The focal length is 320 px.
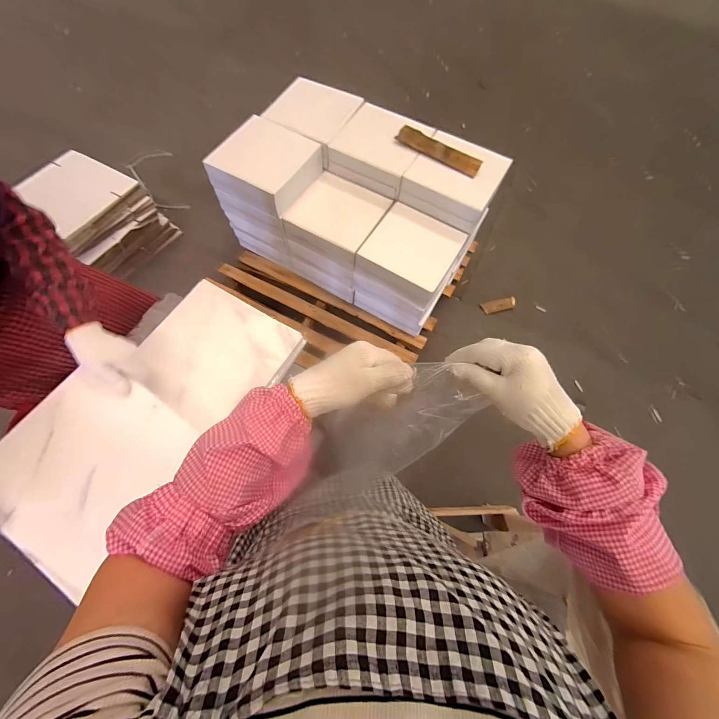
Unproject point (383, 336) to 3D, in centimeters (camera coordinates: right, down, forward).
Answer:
(10.6, -10.2, 142.1)

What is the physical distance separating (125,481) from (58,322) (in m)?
0.298

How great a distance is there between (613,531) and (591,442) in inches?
3.09

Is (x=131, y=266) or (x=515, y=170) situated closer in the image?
(x=131, y=266)

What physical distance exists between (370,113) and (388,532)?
61.93 inches

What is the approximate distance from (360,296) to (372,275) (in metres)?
0.155

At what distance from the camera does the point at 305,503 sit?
532 millimetres

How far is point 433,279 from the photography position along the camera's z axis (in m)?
1.169

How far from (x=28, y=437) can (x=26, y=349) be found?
0.173 metres

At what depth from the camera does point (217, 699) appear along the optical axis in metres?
0.157

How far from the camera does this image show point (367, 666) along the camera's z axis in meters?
0.165

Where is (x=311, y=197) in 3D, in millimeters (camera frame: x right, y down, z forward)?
(-193, -648, 1261)

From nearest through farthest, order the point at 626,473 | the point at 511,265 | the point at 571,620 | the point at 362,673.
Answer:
1. the point at 362,673
2. the point at 626,473
3. the point at 571,620
4. the point at 511,265

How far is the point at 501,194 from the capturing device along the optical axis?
5.957ft

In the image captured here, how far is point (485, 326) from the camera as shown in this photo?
1649 millimetres

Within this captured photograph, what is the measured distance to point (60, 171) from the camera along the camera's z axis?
1.410 metres

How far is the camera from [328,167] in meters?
1.308

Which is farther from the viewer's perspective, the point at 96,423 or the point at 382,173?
the point at 382,173

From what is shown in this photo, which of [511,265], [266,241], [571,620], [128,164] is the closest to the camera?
[571,620]

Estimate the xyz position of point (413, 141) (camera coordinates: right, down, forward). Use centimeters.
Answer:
(21.2, -84.9, 122.8)

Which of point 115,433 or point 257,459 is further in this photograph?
point 115,433

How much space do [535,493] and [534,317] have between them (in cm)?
156.7

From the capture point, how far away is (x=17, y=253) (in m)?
0.501
